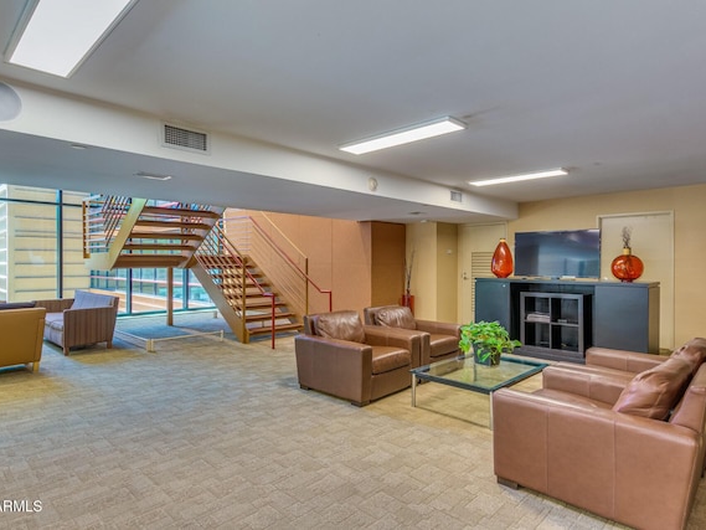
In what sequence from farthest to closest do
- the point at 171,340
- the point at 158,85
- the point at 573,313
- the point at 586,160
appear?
the point at 171,340
the point at 573,313
the point at 586,160
the point at 158,85

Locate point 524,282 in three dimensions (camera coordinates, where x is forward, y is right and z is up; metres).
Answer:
(6.48, 2.59, -0.26)

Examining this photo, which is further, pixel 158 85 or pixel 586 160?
pixel 586 160

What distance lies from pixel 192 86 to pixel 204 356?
435cm

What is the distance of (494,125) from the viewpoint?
139 inches

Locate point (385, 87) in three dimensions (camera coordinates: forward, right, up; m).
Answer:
(2.78, 0.21, 1.15)

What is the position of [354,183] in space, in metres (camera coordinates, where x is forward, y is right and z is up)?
(4.92, 0.01, 0.94)

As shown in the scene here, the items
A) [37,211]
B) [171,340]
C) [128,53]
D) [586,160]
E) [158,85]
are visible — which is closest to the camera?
[128,53]

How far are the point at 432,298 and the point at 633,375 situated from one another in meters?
4.88

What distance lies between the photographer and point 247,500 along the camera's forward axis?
250 cm

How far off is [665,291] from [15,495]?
7.86 m

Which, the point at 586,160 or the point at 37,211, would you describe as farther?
the point at 37,211

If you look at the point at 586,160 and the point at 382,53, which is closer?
the point at 382,53

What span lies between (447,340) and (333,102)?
3252mm

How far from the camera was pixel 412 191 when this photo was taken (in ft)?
18.7

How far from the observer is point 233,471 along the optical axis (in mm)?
2844

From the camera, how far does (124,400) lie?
4.25 metres

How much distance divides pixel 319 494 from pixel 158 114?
2938 mm

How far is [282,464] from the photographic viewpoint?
2930mm

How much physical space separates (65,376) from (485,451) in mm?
4778

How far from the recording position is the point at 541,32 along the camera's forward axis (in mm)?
2119

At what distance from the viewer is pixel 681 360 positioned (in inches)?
104

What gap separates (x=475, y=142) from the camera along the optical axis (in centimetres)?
398
